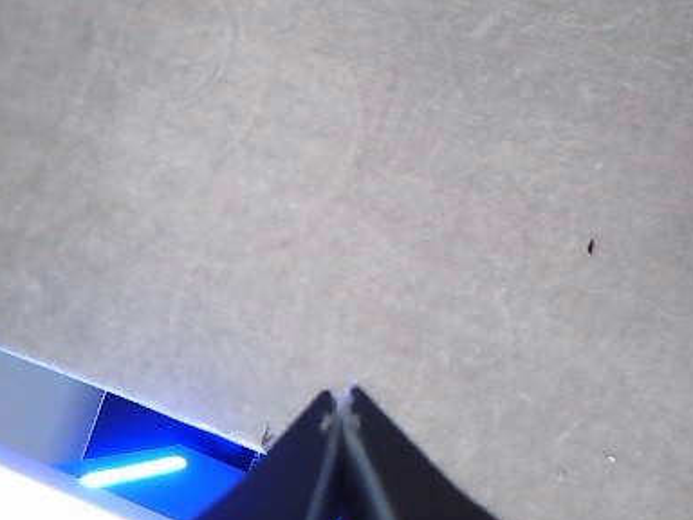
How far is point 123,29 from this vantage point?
388 mm

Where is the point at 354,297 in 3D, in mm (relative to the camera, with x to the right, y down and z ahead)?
(4, 16, 360)

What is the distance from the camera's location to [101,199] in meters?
0.39

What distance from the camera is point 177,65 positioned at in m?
0.38

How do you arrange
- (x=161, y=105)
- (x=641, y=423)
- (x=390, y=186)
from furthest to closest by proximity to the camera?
(x=161, y=105)
(x=390, y=186)
(x=641, y=423)

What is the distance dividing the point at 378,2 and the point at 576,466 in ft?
0.71

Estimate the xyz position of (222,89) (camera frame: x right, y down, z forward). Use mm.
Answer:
(-57, -79, 377)

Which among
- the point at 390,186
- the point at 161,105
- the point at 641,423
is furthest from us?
the point at 161,105

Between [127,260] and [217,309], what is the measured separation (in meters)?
0.05

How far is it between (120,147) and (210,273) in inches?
2.98

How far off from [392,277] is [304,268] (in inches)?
1.59

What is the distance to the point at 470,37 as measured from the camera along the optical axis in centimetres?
35.4

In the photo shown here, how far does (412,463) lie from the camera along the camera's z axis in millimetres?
104

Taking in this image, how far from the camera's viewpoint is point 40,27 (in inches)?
15.67

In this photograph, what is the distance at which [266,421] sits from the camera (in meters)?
0.36

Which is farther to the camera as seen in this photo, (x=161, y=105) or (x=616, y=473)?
(x=161, y=105)

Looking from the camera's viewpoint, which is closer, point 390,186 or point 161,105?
point 390,186

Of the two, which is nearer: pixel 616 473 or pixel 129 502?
pixel 616 473

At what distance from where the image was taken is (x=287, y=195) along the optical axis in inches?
14.51

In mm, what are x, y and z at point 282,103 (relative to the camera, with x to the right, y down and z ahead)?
(-29, -71, 371)

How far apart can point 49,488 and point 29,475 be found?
0.041 ft

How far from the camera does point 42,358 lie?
0.39 m

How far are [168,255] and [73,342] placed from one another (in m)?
0.06
